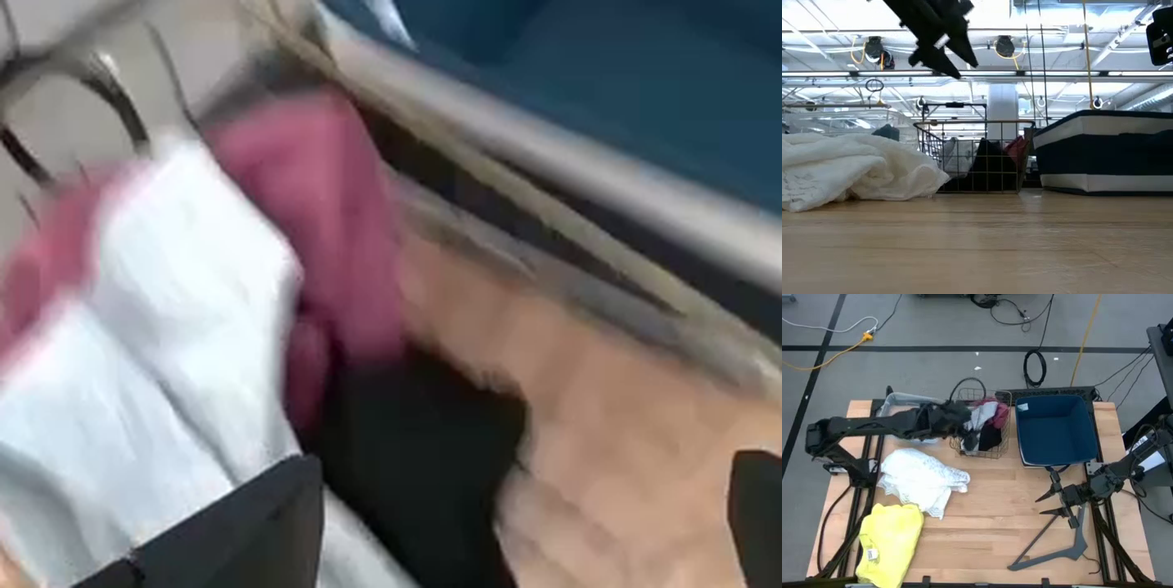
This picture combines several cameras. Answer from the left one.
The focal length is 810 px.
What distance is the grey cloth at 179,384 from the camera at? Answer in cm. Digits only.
26.5
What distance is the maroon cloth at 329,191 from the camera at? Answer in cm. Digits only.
28.5
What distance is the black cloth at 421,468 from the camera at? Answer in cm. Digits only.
24.6
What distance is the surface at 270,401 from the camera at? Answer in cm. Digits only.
25.9
